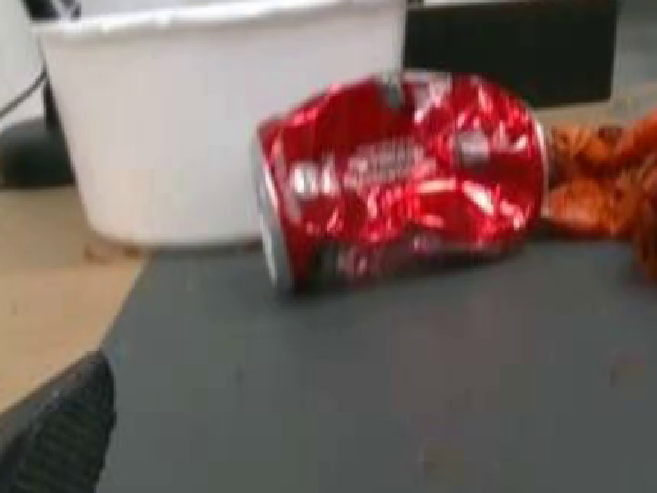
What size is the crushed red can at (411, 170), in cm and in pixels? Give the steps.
Physical size: about 13.3 cm
Edge pixels: (259, 200), (544, 144)
Size in pixels = sqrt((544 - 259)^2 + (200 - 144)^2) = 290 px
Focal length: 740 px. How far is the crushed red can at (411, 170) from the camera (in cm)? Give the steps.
Depth = focal length * physical size / size in pixels = 740 * 13.3 / 290 = 33.9 cm
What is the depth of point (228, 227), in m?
0.38
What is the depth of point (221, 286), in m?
0.34
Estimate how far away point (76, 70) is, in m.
0.36
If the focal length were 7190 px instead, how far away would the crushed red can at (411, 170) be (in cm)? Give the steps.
Depth = focal length * physical size / size in pixels = 7190 * 13.3 / 290 = 329.7 cm
